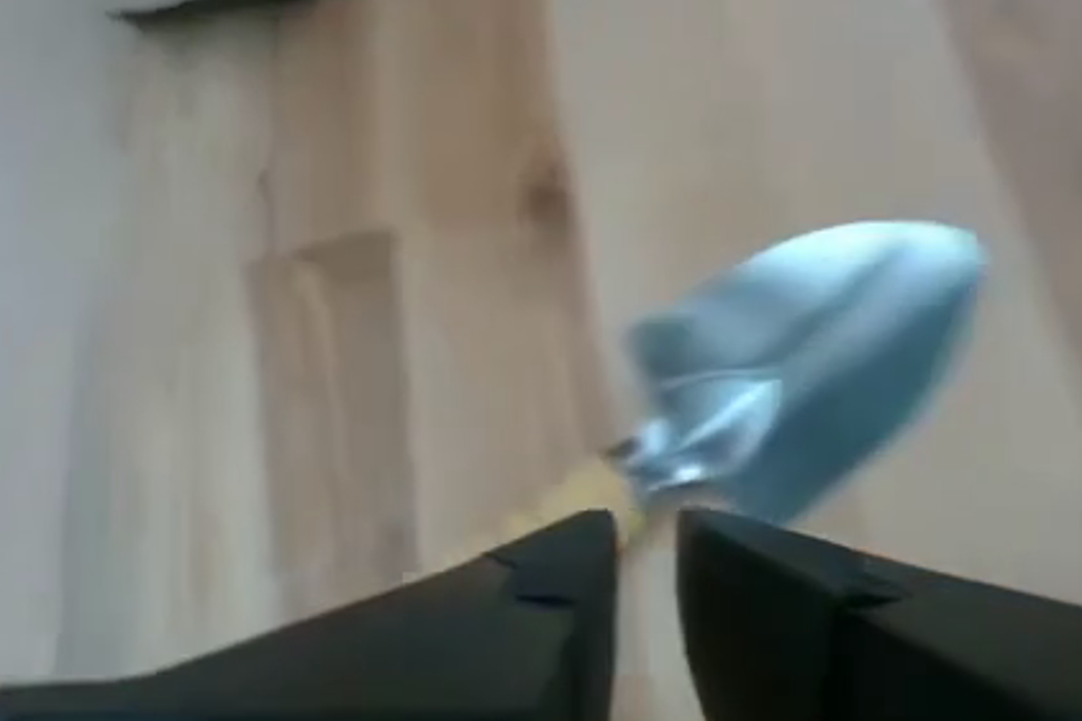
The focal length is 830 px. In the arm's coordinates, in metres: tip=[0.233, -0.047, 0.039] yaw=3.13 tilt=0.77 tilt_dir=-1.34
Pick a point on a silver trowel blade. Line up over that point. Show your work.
Silver trowel blade: at (790, 363)
Going straight down, the gripper lands at: (690, 607)
Gap right in the picture ≈ 0.023 m
Gap up in the picture ≈ 0.046 m
Picture right, in the arm's axes = (cos(yaw), sin(yaw)) = (cos(3.13), sin(3.13)) = (-1.000, 0.012)
Picture up, in the arm's axes = (-sin(yaw), cos(yaw)) = (-0.012, -1.000)
Move = gap right * picture right + gap up * picture up = 0.023 * (-1.000, 0.012) + 0.046 * (-0.012, -1.000) = (-0.024, -0.046) m
New position = tip + move = (0.233, -0.047) + (-0.024, -0.046) = (0.209, -0.093) m
Distance to move = sqrt((-0.024)^2 + (-0.046)^2) = 0.052 m
Already lined up (within 0.02 m)? 0.052 >= 0.02, so no
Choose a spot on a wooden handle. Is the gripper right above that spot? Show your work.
Wooden handle: at (593, 488)
Going straight down, the gripper lands at: (690, 607)
Gap right in the picture ≈ -0.017 m
Gap up in the picture ≈ 0.024 m
Picture right, in the arm's axes = (cos(yaw), sin(yaw)) = (cos(3.13), sin(3.13)) = (-1.000, 0.012)
Picture up, in the arm's axes = (-sin(yaw), cos(yaw)) = (-0.012, -1.000)
Move = gap right * picture right + gap up * picture up = -0.017 * (-1.000, 0.012) + 0.024 * (-0.012, -1.000) = (0.017, -0.024) m
New position = tip + move = (0.233, -0.047) + (0.017, -0.024) = (0.250, -0.071) m
Distance to move = sqrt(0.017^2 + (-0.024)^2) = 0.029 m
Lined up (within 0.02 m)? 0.029 >= 0.02, so no
